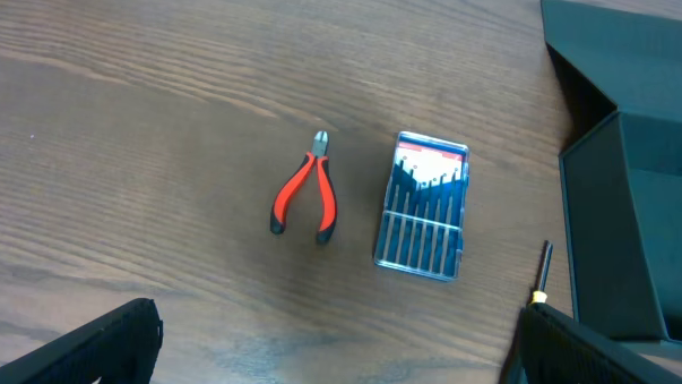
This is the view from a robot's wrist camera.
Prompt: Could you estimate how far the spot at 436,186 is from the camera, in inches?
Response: It's about 13.4 inches away.

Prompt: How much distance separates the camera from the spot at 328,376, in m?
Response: Roughly 0.278 meters.

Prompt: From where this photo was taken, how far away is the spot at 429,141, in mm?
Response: The camera is 358 millimeters from the spot at 429,141.

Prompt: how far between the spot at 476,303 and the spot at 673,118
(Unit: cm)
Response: Around 22.6 centimeters.

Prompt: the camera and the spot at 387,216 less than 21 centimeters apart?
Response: no

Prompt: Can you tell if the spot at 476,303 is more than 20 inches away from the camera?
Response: no

